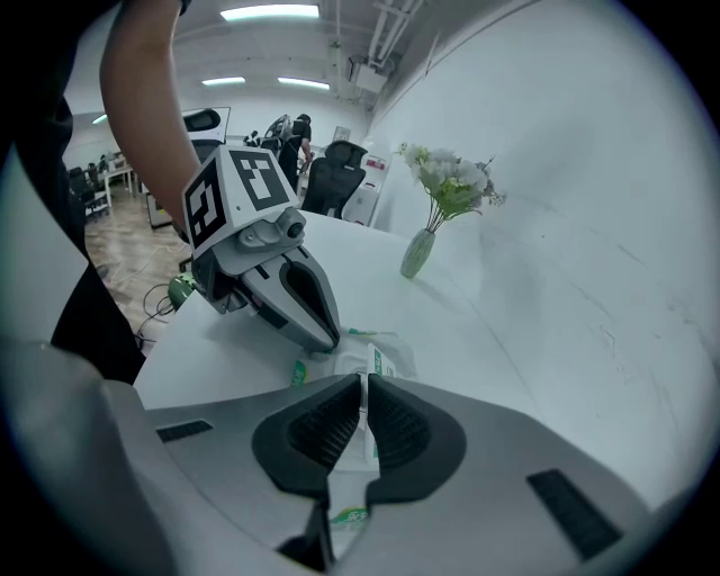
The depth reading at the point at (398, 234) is 1.127 m.
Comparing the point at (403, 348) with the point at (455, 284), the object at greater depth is the point at (455, 284).
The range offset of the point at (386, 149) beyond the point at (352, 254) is 0.993 m.
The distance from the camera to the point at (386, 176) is 1.604 m.
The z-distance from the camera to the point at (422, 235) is 0.395 m.
